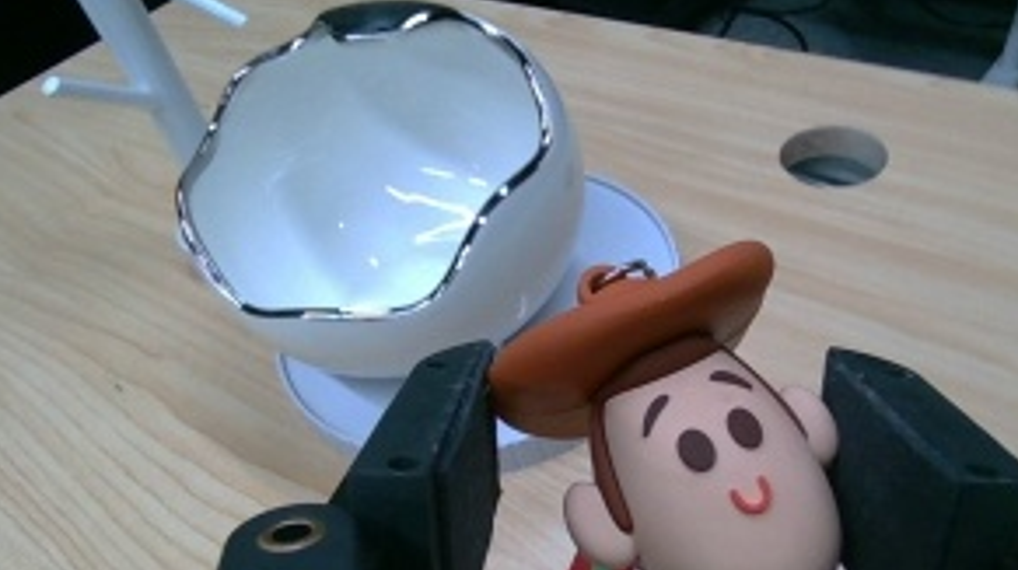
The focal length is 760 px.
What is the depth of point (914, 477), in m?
0.078
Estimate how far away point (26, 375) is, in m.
0.337
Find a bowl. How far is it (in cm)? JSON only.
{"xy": [379, 194], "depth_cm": 31.1}
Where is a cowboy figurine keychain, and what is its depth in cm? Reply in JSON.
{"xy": [589, 368], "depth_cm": 9.5}
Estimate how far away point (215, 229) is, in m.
0.263
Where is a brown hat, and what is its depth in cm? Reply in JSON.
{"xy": [638, 312], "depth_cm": 9.2}
